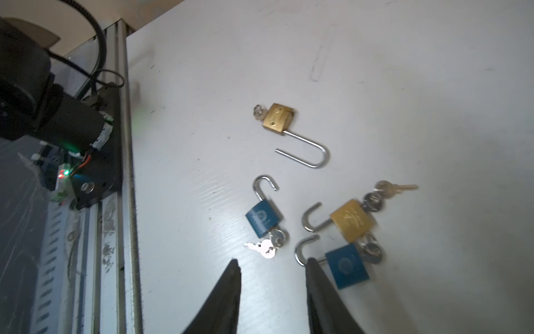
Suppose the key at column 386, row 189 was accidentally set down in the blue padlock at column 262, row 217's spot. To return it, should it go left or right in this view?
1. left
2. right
2
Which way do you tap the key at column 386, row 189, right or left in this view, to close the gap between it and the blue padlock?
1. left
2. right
1
